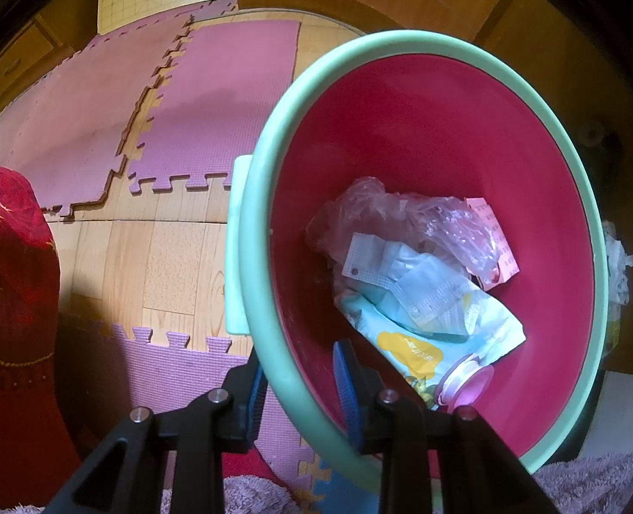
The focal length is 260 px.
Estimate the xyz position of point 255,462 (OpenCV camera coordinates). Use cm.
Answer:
(-8.3, 28.8, 27.6)

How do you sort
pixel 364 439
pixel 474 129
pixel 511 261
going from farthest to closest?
pixel 511 261, pixel 474 129, pixel 364 439

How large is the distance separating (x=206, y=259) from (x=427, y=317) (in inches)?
10.79

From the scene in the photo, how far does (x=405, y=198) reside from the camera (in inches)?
8.06

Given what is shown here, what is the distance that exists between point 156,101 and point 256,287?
494 mm

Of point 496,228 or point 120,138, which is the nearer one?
point 496,228

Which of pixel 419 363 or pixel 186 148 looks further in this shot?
pixel 186 148

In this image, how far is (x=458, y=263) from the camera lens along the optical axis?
0.622 ft

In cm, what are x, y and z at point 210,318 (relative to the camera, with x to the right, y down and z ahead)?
(-13.9, 8.0, 31.5)

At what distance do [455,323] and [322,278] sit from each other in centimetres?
14.1

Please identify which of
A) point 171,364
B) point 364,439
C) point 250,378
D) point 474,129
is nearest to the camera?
point 364,439

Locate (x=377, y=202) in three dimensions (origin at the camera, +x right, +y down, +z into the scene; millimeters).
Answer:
(51, -47, 215)

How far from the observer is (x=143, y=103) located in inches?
14.01

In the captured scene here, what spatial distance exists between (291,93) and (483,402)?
0.230 metres

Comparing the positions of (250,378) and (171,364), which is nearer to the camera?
(250,378)

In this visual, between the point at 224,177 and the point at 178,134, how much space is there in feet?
0.410

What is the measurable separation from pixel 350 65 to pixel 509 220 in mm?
203

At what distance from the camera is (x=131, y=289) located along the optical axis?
311 millimetres

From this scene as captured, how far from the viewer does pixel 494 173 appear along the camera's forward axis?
189mm

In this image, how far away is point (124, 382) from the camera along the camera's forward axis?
287 millimetres

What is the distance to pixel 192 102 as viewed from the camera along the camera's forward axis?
0.359 meters

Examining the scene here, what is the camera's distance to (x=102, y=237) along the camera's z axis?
0.318 m

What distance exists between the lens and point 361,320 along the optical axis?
21.5 centimetres
